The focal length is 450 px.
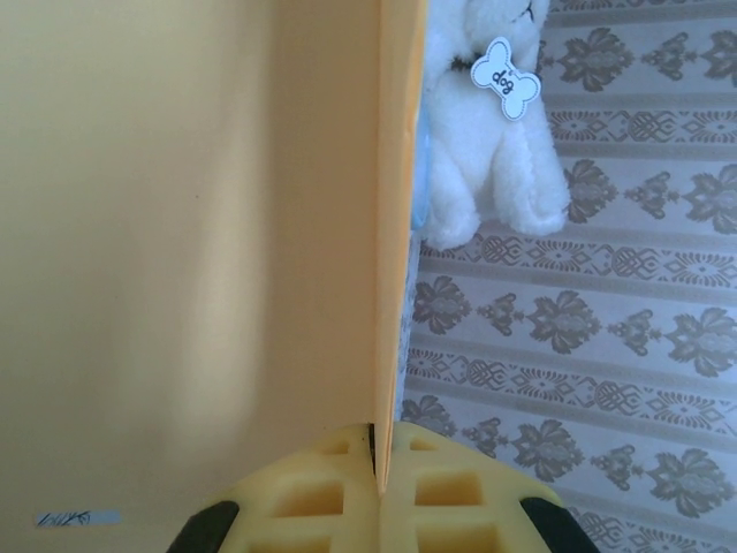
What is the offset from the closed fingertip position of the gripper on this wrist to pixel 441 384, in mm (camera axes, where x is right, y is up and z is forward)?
(80, -91, 433)

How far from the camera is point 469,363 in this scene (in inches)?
20.31

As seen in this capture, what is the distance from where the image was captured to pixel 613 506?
1.528 ft

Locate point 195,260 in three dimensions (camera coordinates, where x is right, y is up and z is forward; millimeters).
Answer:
(-39, 3, 100)

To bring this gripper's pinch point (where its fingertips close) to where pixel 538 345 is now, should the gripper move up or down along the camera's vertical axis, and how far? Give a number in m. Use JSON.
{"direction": "down", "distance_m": 0.040}

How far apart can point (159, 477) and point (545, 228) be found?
289 millimetres

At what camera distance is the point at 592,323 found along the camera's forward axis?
47.5 cm

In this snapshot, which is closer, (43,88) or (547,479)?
(43,88)

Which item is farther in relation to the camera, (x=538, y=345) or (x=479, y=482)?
(x=538, y=345)

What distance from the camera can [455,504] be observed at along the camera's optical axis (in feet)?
0.235

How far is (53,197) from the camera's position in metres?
0.093

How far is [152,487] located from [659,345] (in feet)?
1.610

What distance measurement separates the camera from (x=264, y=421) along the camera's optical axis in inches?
4.15

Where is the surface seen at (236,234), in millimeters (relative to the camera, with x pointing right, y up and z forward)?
(-30, 9, 99)

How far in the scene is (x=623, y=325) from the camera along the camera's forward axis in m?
0.465

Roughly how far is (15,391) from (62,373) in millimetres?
11

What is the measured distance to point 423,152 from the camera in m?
0.315

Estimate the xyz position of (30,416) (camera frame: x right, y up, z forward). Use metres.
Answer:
(-0.076, -0.031, 0.099)

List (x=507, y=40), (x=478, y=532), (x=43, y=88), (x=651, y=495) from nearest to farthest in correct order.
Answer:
(x=478, y=532)
(x=43, y=88)
(x=507, y=40)
(x=651, y=495)

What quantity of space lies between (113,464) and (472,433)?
467 mm

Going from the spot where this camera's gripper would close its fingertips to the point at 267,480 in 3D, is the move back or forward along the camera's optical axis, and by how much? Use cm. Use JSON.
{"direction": "back", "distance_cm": 2.5}

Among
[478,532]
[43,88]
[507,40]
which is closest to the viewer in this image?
[478,532]

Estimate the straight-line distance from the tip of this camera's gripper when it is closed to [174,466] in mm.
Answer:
50

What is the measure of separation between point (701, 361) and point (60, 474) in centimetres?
52.6

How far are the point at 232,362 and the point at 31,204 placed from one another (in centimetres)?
5.3

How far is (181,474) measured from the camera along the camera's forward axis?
0.349 ft

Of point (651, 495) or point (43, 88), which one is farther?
point (651, 495)
